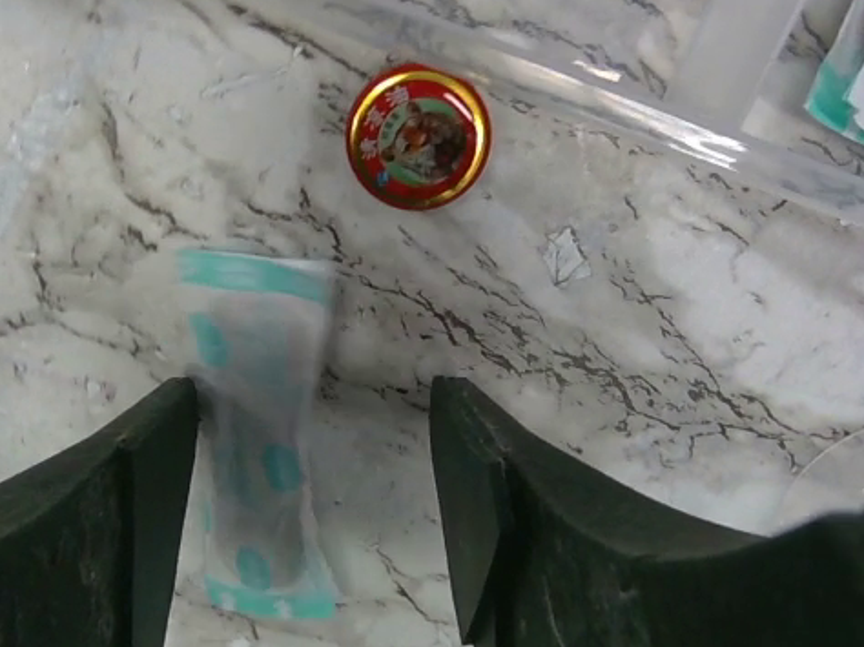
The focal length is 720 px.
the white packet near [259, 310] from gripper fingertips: 2.0 centimetres
